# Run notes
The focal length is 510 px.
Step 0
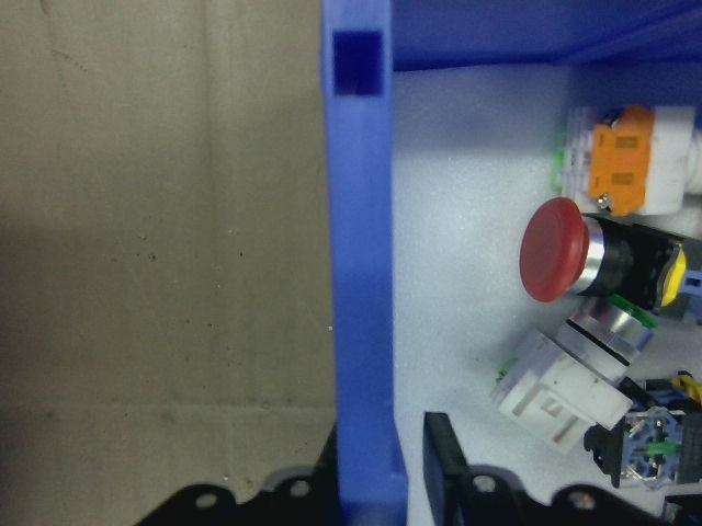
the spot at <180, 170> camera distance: 0.22 metres.
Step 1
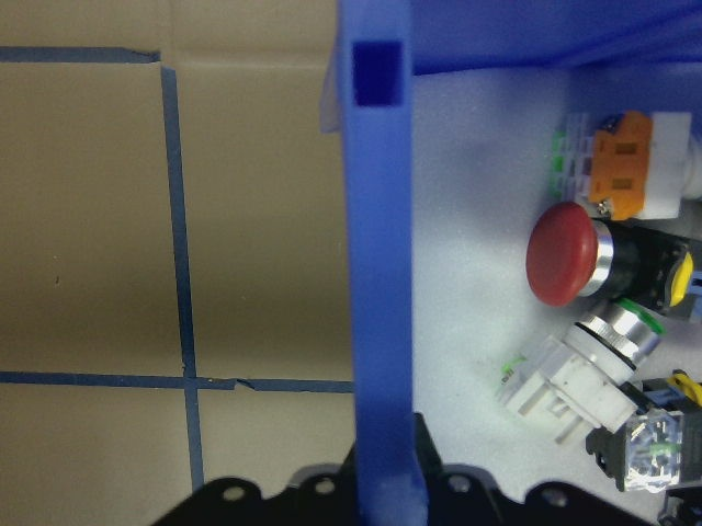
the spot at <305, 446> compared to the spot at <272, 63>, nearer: The spot at <305, 446>.
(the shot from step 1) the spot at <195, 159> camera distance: 0.36 metres.
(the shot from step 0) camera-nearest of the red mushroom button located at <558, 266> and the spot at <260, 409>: The red mushroom button located at <558, 266>.
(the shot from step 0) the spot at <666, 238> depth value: 0.16 metres.
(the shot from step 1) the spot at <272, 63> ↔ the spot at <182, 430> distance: 0.29 metres.
